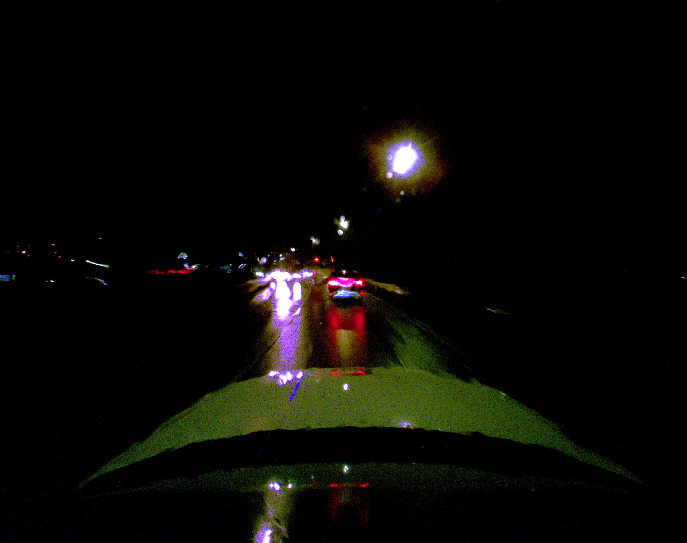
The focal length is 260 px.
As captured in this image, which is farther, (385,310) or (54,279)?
(54,279)

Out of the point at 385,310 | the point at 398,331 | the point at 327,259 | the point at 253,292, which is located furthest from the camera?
the point at 327,259

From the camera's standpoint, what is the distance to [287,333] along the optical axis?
6.62 m

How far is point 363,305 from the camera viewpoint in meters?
11.6

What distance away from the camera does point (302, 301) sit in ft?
43.4

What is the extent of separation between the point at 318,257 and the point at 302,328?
2363 centimetres

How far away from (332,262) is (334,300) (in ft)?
63.7

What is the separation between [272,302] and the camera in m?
12.8

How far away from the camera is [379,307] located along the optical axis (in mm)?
10811

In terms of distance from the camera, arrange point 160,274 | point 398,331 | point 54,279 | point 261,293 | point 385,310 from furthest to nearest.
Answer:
point 160,274 → point 261,293 → point 54,279 → point 385,310 → point 398,331

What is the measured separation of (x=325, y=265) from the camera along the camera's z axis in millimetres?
30525

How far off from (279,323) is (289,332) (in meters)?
1.14

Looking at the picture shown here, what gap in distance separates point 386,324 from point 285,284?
2846cm

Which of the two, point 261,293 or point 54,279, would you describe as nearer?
point 54,279

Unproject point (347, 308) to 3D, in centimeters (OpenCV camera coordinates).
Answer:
(-2, 166, 1125)

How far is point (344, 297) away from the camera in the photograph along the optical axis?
11.5 metres

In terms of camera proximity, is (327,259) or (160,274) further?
(327,259)

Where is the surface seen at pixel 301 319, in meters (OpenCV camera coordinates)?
(-1.52, 1.60, 8.43)

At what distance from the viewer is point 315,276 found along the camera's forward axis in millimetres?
30312

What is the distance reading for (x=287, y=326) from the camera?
7.39 meters

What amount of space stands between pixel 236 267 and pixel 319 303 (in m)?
27.5

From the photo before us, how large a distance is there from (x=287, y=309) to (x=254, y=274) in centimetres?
4585

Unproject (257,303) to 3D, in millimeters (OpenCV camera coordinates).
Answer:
(-4555, 1692, 12946)
